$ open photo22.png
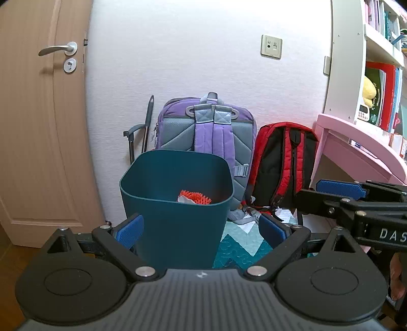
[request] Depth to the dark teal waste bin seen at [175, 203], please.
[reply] 12.0 inches
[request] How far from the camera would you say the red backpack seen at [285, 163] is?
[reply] 26.9 inches
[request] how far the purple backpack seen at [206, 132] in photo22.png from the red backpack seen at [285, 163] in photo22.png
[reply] 13.8 inches
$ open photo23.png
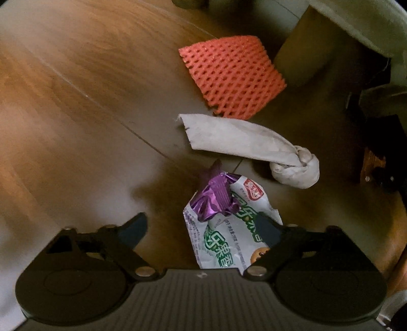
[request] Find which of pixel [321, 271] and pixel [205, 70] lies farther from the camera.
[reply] Pixel [205, 70]
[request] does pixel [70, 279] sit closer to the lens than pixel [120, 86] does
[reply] Yes
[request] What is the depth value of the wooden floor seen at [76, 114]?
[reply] 6.1 inches
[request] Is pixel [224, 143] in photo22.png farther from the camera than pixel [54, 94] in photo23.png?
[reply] Yes
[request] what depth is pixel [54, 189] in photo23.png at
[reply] 6.1 inches
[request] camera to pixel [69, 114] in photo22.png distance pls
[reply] 22.2 inches
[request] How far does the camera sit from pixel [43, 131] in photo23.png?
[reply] 5.9 inches
